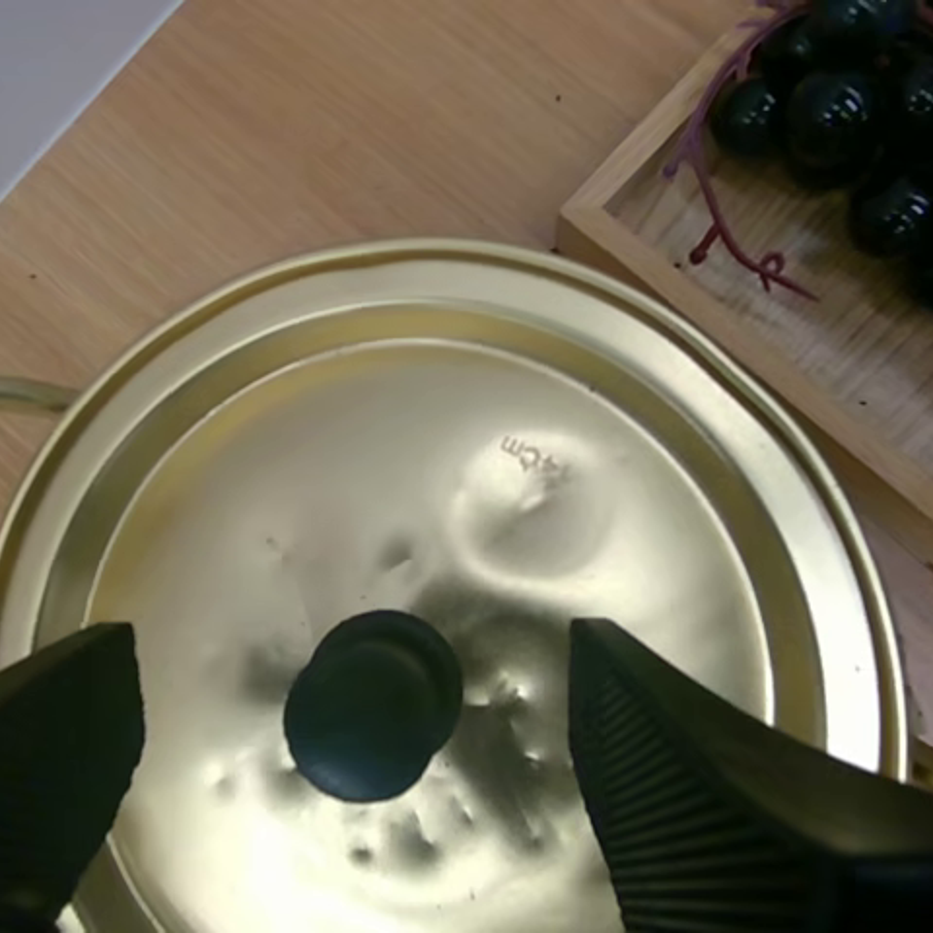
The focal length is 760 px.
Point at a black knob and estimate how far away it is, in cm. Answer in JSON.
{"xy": [374, 704], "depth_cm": 11.1}
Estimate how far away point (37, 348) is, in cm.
23.7
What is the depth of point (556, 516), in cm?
14.0
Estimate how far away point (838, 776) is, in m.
0.07
